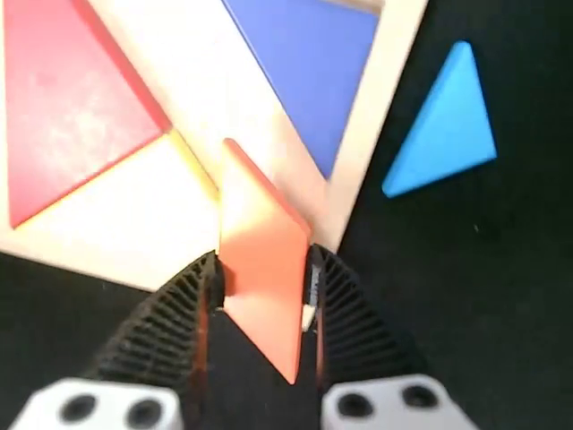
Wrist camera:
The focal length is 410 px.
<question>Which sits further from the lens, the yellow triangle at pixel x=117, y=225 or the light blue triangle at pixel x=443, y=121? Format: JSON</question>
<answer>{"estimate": "yellow triangle"}</answer>
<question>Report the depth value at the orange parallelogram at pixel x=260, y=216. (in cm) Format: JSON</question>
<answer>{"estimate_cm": 11.5}</answer>
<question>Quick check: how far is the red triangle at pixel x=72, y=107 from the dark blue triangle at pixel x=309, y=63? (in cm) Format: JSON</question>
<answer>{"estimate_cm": 7.6}</answer>
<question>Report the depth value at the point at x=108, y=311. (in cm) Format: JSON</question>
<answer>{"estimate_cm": 16.5}</answer>
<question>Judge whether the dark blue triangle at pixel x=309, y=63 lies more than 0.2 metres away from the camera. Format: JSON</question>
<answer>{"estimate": false}</answer>
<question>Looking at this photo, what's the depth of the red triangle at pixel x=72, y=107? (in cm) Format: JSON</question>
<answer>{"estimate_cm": 12.9}</answer>
